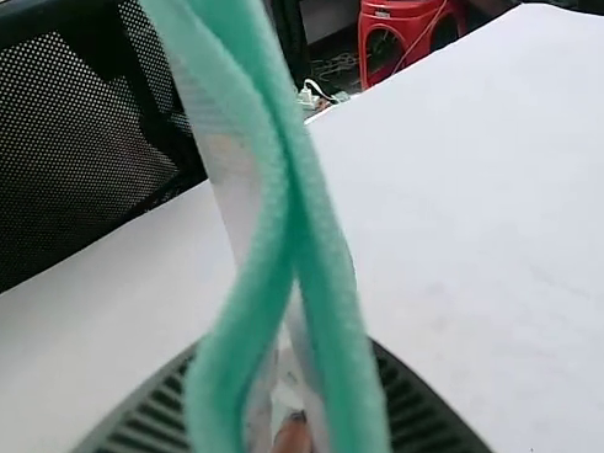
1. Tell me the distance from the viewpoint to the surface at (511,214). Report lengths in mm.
380
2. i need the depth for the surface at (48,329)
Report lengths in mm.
396
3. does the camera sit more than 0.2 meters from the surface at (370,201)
yes
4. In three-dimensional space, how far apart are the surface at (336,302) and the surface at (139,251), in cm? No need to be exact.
37
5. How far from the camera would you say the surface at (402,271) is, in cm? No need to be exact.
36
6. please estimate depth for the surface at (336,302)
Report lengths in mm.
94
